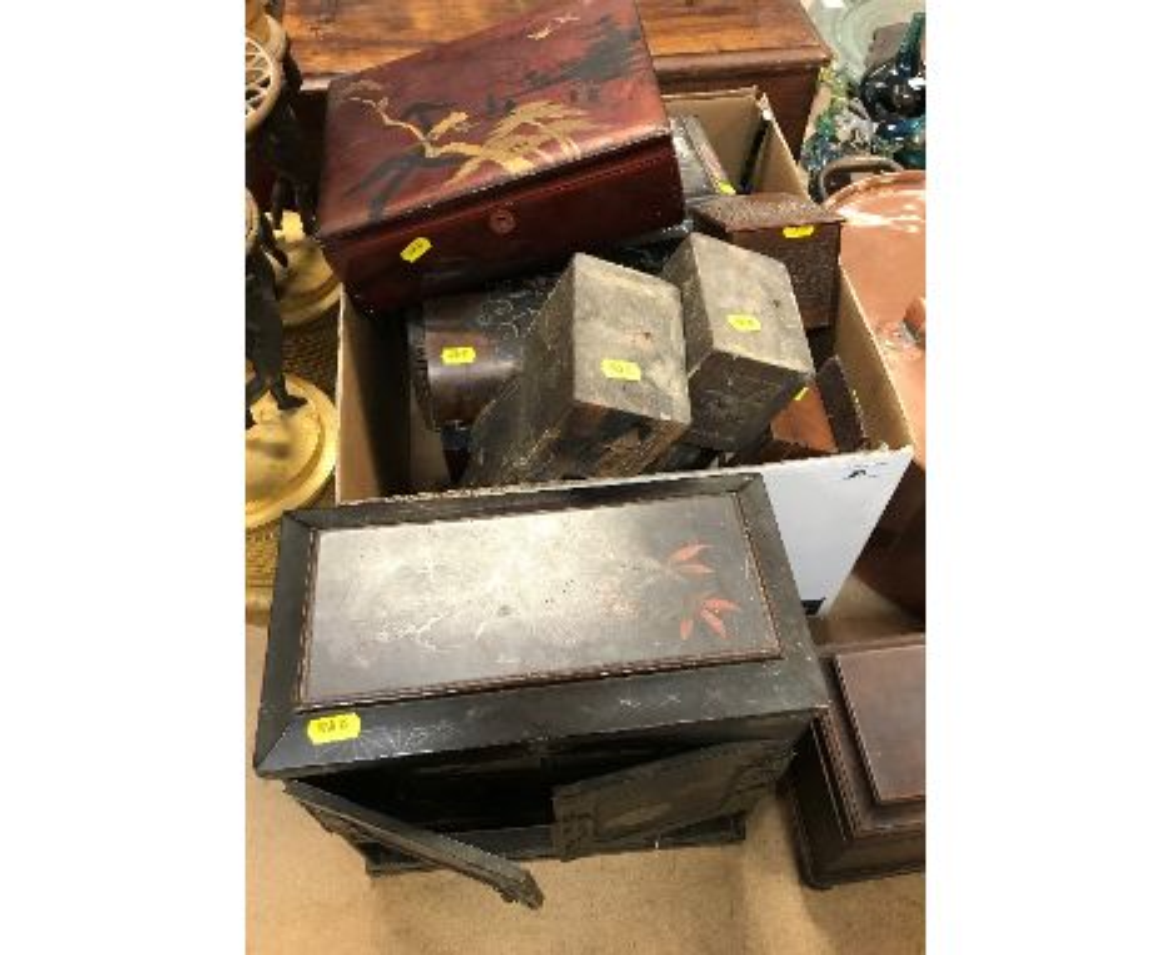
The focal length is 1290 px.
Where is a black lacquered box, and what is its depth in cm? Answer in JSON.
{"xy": [536, 673], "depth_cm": 76.9}
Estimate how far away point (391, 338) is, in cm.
107.2
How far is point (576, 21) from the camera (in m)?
0.979
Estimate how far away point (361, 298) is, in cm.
97.0
